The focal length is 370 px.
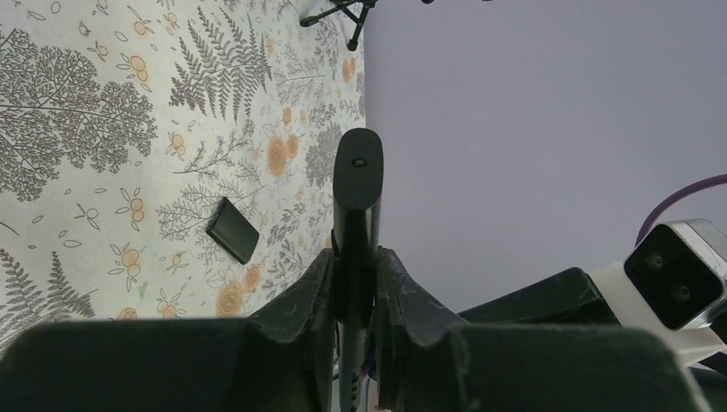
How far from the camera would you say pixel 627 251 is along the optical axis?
71.7 centimetres

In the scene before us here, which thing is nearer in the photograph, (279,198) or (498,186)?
(279,198)

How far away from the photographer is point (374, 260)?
111 mm

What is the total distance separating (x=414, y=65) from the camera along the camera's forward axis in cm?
73.5

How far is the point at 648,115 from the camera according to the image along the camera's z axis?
64.1cm

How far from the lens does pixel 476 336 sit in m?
0.033

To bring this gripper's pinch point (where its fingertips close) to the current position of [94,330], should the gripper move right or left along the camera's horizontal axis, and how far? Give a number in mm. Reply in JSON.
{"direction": "left", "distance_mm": 22}

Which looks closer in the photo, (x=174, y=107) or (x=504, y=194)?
(x=174, y=107)

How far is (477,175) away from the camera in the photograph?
0.760 meters

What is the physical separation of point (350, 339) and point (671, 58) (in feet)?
2.497

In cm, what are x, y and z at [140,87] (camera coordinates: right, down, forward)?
(-15.5, -8.4, 25.1)

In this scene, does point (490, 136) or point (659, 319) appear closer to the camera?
point (659, 319)

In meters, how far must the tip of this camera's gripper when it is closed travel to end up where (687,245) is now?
0.153

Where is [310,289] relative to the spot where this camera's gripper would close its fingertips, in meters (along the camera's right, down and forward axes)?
(-0.012, 0.002, -0.054)

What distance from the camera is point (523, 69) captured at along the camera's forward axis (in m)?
0.682

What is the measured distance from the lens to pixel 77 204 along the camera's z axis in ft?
0.707

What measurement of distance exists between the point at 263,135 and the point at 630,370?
0.406 metres

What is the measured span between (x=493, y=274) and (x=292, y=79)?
596mm

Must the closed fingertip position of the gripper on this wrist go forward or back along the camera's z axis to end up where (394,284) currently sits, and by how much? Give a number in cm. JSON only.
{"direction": "back", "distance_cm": 5.0}

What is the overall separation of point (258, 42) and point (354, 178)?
34.3cm

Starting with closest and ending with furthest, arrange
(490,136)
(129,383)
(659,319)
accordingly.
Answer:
(129,383)
(659,319)
(490,136)

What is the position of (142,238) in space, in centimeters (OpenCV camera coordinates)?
(-15.8, 2.0, 26.0)

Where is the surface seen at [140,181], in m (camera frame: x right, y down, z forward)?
(-0.157, -0.020, 0.255)

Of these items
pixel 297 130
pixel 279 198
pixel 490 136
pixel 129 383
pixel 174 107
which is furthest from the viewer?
pixel 490 136

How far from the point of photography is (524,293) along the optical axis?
0.650ft

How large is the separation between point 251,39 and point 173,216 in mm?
200

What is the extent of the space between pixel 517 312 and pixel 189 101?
0.281m
